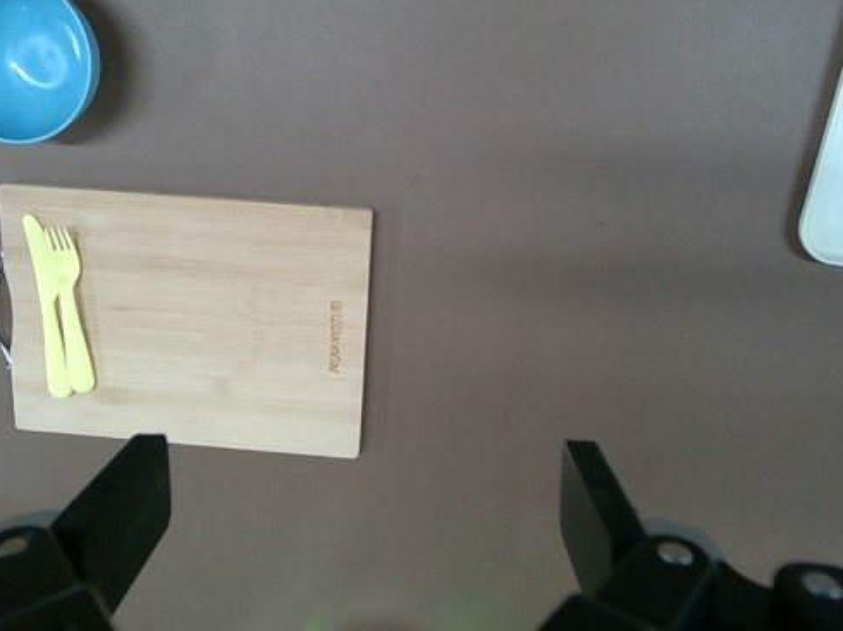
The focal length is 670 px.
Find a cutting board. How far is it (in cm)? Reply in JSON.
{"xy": [224, 305], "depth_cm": 59.9}
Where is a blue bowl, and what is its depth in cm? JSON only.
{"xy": [11, 50], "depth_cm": 55.4}
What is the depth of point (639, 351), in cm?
60.7
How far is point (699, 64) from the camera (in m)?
0.553
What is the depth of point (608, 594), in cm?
9.3
